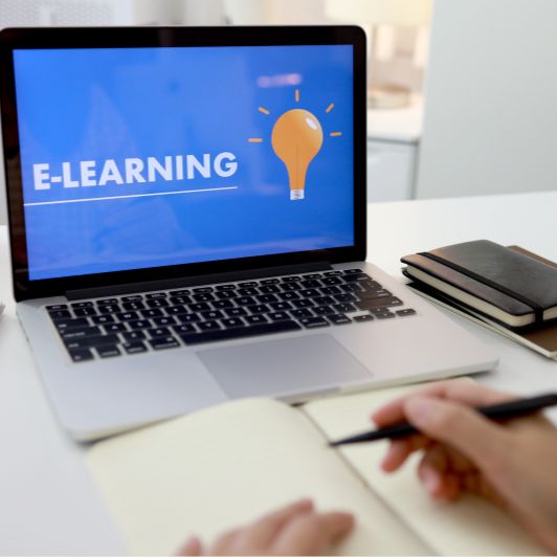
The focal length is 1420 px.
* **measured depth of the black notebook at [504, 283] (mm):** 1092
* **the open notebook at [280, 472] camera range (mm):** 857
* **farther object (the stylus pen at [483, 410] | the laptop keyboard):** laptop keyboard
